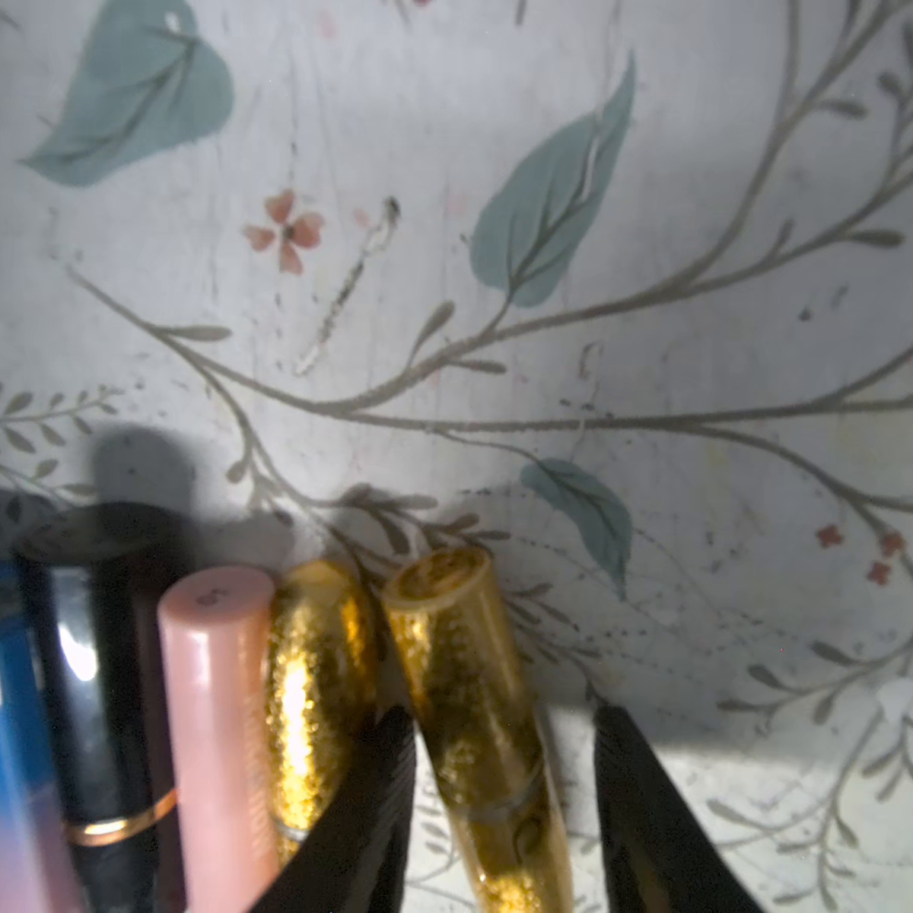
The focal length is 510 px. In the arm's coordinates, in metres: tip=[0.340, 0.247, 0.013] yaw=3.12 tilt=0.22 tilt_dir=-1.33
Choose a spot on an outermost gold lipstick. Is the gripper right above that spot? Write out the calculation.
Outermost gold lipstick: at (469, 672)
Where the gripper would land: (515, 739)
Offset right in the picture ≈ -0.006 m
Offset up in the picture ≈ 0.023 m
Picture right, in the arm's axes = (cos(yaw), sin(yaw)) = (cos(3.12), sin(3.12)) = (-1.000, 0.022)
Picture up, in the arm's axes = (-sin(yaw), cos(yaw)) = (-0.022, -1.000)
Move = offset right · picture right + offset up · picture up = -0.006 · (-1.000, 0.022) + 0.023 · (-0.022, -1.000) = (0.005, -0.023) m
Target = tip + move = (0.340, 0.247) + (0.005, -0.023) = (0.345, 0.224) m
Length of the move = √(0.005² + (-0.023)²) = 0.024 m
Lined up (within 0.02 m)? 0.024 ≥ 0.02, so no
